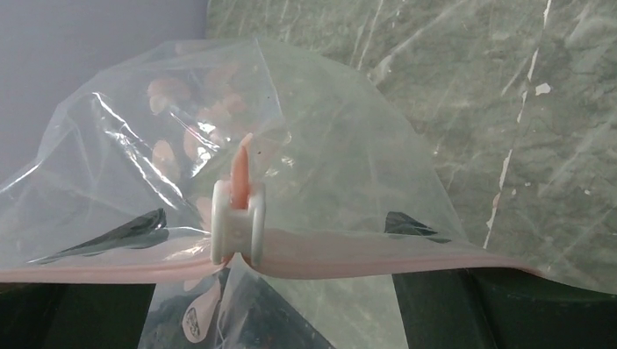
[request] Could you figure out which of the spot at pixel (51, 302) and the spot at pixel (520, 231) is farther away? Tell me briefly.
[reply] That's the spot at pixel (520, 231).
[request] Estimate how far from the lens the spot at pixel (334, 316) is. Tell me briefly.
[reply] The camera is 14.3 in from the spot at pixel (334, 316).
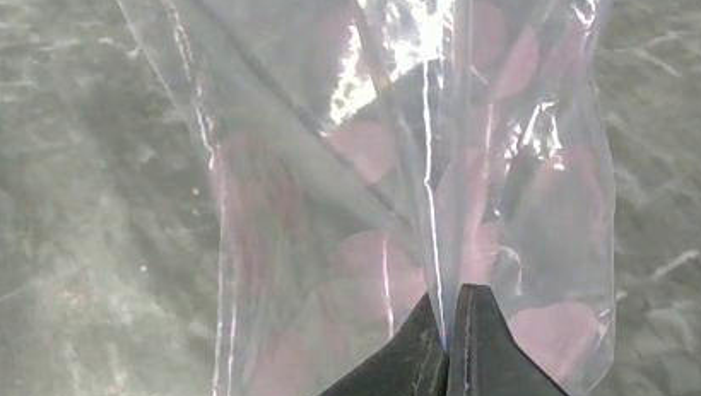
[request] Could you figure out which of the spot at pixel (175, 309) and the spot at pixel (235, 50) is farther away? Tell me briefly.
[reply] That's the spot at pixel (175, 309).
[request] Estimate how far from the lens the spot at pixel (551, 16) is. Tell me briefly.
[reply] The camera is 9.8 in from the spot at pixel (551, 16).
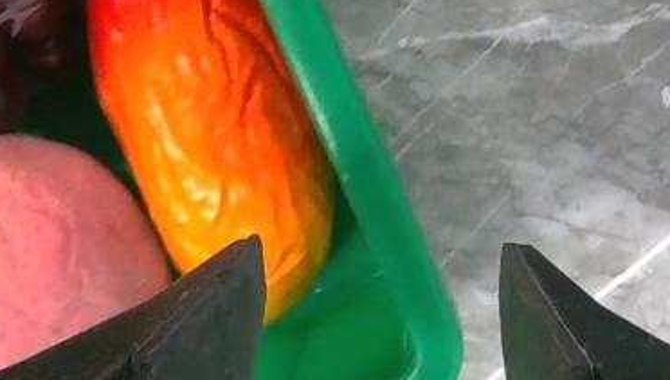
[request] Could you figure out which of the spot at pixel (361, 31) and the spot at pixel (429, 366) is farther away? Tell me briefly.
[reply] That's the spot at pixel (361, 31).
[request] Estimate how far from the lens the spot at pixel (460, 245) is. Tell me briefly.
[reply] The camera is 9.5 in from the spot at pixel (460, 245).
